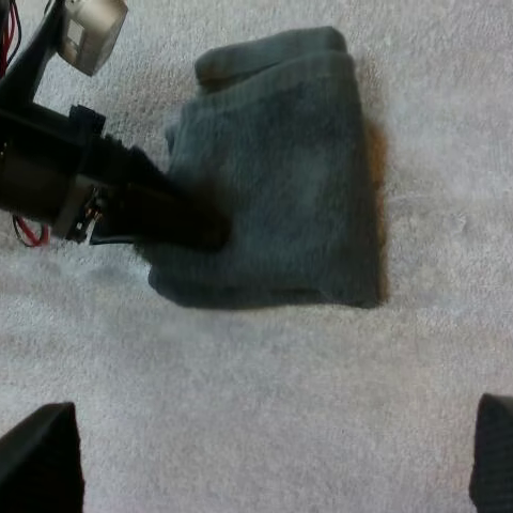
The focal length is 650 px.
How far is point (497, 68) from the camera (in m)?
0.327
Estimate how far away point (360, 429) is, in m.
0.315
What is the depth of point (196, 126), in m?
0.368
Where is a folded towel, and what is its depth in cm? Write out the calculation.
Pixel: (294, 161)
Endpoints: (261, 39), (261, 306)
Size in the image = 306 − 39 = 267 px
True size ≈ 15.0 cm
Depth = focal length × true size ÷ size in the image = 650 × 15.0 ÷ 267 = 36.5 cm
